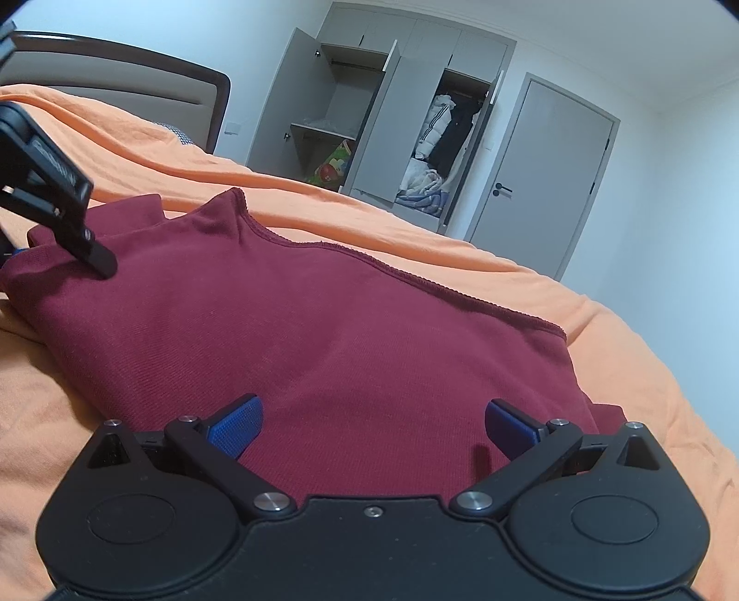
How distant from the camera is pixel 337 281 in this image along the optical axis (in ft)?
0.917

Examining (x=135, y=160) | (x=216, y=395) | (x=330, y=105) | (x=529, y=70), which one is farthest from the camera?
(x=330, y=105)

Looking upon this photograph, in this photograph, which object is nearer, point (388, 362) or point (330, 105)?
point (388, 362)

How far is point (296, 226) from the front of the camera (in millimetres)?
442

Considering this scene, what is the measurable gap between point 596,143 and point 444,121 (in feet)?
4.439

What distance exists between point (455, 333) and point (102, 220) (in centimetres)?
30.1

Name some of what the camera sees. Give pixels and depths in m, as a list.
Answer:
- closed grey door (545,176): 2.447 m
- dark headboard (139,79): 1.102 m
- orange sheet (638,361): 0.452 m

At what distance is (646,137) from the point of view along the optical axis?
6.510 feet

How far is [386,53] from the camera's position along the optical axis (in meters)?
2.401

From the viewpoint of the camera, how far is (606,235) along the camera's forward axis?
2.423 m

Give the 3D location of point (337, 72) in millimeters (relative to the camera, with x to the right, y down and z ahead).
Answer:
(-423, -2626, 3017)

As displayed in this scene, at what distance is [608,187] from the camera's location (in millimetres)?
2285

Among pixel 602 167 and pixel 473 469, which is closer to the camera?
pixel 473 469

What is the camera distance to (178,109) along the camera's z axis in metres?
1.459

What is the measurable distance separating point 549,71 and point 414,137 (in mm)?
1378

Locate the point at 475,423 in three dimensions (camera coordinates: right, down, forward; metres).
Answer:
(0.052, 0.057, 0.174)

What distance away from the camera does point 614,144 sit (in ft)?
7.014

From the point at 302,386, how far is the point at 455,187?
2.770m
